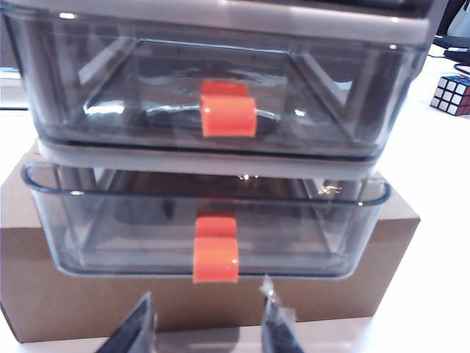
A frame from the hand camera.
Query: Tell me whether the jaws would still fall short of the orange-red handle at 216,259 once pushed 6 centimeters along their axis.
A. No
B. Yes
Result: A
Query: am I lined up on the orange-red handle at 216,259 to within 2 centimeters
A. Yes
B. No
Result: A
